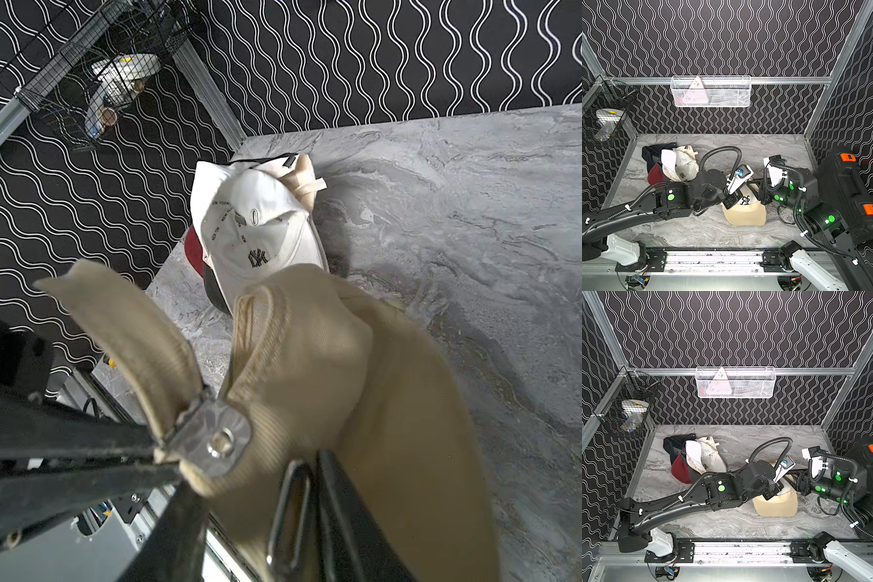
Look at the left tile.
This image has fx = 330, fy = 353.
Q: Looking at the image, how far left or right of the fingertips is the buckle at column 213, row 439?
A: 1.6 cm to the left
